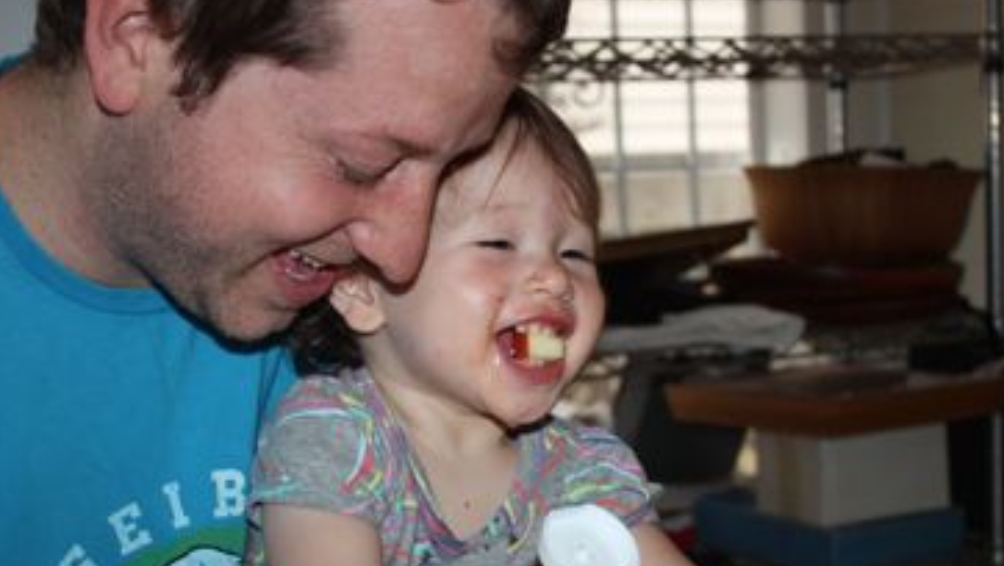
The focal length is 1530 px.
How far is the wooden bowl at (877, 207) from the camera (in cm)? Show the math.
Opposite edges: (746, 177), (982, 177)
True span: about 38.5 cm
Apparent span = 982 - 746 = 236 px
Distance = focal length * true span / apparent span = 1530 * 38.5 / 236 = 249.6 cm
